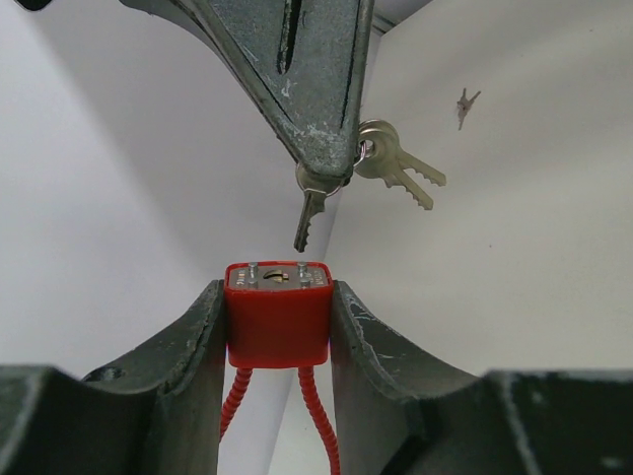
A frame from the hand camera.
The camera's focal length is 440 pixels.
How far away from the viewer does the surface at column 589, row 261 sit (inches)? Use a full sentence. The estimated depth of the surface at column 589, row 261 from the camera is 16 in.
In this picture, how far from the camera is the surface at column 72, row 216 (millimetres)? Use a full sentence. Seen from the camera, the surface at column 72, row 216 lies at a depth of 633 mm.
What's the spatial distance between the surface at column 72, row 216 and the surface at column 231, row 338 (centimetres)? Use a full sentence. A straight line from the surface at column 72, row 216 to the surface at column 231, row 338 would be 61 cm long.
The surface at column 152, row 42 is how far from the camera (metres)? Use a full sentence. From the viewpoint of this photo, the surface at column 152, row 42 is 0.67 m away.
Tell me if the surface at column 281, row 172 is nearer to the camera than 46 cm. Nope
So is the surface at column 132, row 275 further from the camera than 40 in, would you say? Nope
